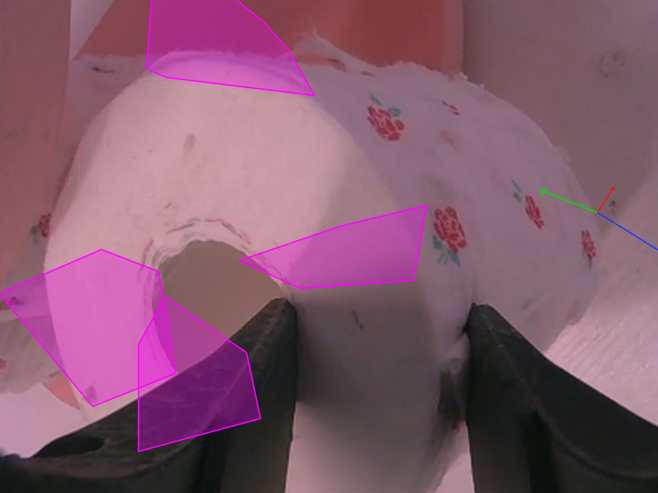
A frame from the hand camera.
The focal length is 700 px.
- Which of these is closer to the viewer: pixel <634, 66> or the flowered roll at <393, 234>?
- The flowered roll at <393, 234>
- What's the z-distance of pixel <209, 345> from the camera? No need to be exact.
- 17cm
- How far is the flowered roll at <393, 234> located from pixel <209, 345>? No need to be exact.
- 6cm
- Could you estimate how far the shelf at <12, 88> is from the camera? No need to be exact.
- 14cm
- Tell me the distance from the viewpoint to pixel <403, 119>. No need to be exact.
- 14cm
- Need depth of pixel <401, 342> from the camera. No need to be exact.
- 12cm
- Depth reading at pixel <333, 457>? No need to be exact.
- 14cm
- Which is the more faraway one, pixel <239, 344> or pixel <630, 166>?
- Pixel <630, 166>
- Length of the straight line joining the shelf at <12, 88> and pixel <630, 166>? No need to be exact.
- 20cm
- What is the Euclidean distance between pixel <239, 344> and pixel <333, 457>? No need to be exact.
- 4cm
